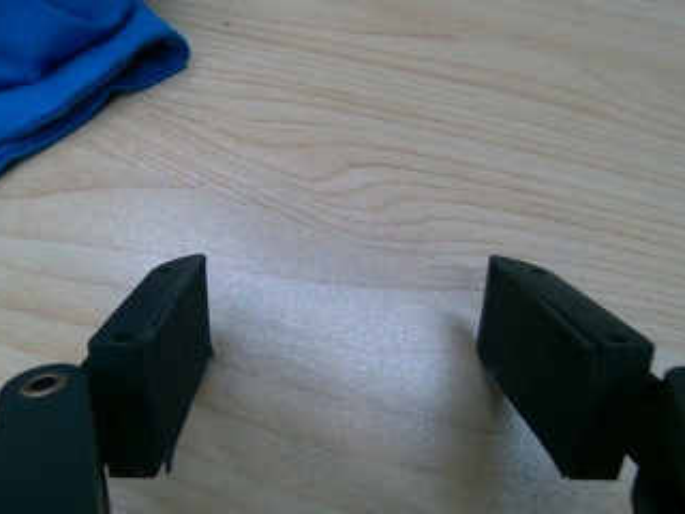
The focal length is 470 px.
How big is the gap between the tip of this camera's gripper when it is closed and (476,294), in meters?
0.03

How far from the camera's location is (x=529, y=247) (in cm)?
12.3

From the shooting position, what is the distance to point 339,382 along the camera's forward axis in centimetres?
10.2

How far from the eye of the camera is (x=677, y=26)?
6.97 inches

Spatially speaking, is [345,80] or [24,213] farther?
[345,80]

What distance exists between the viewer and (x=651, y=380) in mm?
67

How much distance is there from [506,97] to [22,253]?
148mm

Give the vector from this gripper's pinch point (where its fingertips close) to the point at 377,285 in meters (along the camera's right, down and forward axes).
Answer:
(0.009, 0.001, 0.002)

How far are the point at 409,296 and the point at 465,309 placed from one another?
0.01m

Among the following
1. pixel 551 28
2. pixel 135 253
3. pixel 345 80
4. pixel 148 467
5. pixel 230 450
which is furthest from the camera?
pixel 551 28

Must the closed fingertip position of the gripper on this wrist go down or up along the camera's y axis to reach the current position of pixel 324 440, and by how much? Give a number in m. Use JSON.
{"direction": "down", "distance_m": 0.031}

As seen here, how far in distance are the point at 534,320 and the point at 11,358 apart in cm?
10.8

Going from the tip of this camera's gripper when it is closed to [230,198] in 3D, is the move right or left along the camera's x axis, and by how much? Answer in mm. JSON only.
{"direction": "left", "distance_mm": 30}

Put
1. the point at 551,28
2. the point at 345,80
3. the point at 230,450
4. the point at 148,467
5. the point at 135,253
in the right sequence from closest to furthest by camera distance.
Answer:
1. the point at 148,467
2. the point at 230,450
3. the point at 135,253
4. the point at 345,80
5. the point at 551,28

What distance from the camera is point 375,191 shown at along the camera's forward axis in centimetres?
12.9

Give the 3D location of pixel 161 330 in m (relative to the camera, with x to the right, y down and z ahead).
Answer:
(-0.026, 0.011, 0.065)

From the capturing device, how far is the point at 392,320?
11.0 cm

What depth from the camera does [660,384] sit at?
0.215 ft

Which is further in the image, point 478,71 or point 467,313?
point 478,71

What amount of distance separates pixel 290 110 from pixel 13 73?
8.1 centimetres

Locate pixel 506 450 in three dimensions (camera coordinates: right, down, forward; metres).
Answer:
(0.033, 0.040, 0.097)

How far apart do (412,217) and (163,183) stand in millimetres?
69

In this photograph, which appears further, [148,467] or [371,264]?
[371,264]

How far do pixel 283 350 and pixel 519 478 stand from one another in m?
0.05

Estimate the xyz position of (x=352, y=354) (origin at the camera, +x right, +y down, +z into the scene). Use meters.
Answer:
(0.002, 0.022, 0.105)

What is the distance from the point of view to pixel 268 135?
0.14 m

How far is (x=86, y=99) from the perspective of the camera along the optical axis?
134 millimetres
